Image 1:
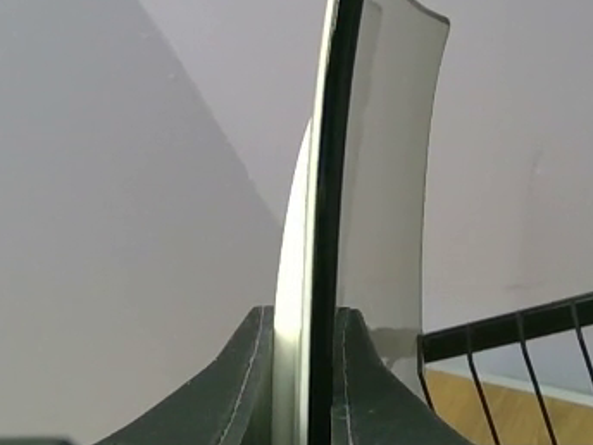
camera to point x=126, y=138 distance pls approx. 0.609 metres
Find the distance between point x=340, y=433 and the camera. approx. 0.080 metres
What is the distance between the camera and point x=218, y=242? approx. 0.677 metres
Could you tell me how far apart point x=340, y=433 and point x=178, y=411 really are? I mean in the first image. approx. 0.022 metres
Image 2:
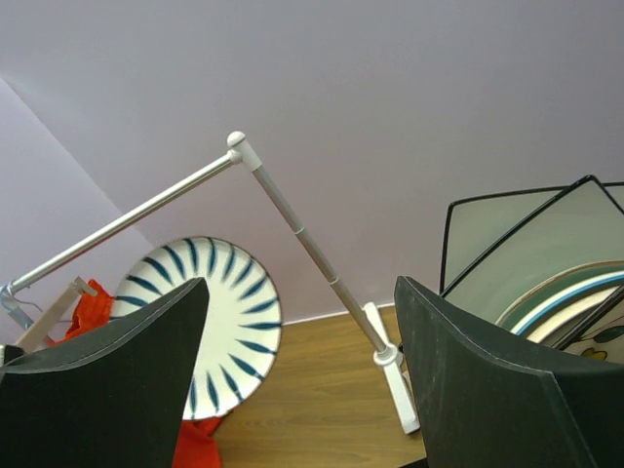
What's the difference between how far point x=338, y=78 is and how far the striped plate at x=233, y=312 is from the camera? approx. 0.252 metres
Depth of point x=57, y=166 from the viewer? approx. 0.952 metres
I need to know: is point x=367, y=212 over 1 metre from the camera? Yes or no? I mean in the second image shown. no
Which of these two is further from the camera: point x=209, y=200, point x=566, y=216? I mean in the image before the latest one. point x=209, y=200
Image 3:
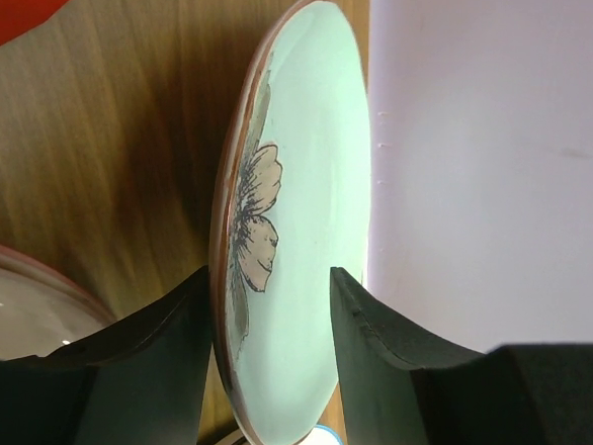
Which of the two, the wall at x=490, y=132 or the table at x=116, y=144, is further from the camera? the wall
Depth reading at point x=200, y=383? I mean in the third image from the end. approx. 0.099 metres
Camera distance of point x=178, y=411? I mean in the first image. approx. 0.088 metres
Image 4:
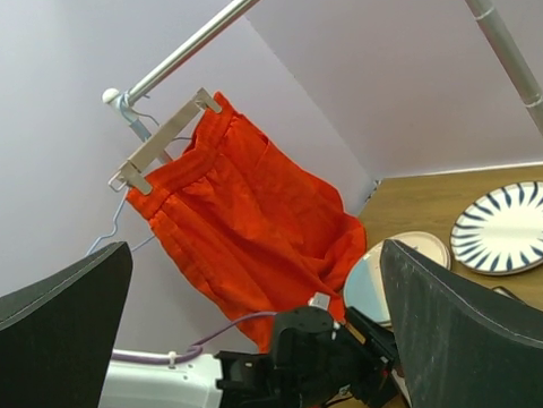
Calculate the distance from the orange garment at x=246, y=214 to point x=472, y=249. approx. 0.390 metres
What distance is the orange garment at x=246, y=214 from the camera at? approx. 0.773 metres
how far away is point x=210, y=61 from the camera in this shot approx. 0.956 metres
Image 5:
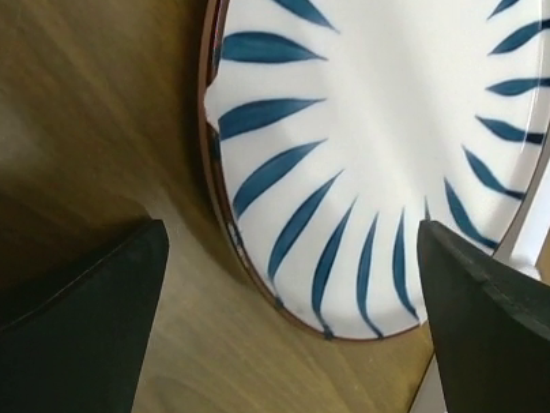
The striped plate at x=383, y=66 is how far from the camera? approx. 0.190 metres
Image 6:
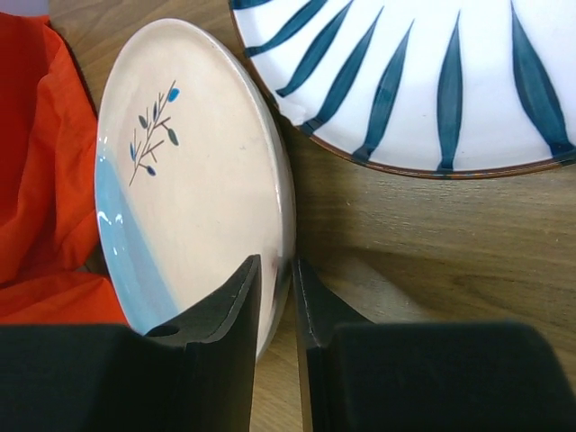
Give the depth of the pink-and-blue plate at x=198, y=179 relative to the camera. approx. 0.208 metres
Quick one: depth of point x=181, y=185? approx. 0.220 metres
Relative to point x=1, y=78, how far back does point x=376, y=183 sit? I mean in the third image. approx. 0.181 metres
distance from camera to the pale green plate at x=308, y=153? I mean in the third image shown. approx. 0.202 metres
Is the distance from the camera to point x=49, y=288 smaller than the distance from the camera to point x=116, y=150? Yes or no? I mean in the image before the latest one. yes
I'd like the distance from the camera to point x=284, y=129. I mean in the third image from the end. approx. 1.052 metres
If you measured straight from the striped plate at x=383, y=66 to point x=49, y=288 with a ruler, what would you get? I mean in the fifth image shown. approx. 0.137 metres
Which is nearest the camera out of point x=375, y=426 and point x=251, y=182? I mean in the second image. point x=375, y=426
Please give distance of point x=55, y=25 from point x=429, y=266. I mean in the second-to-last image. approx. 0.107 metres
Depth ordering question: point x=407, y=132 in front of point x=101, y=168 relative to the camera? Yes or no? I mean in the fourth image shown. no
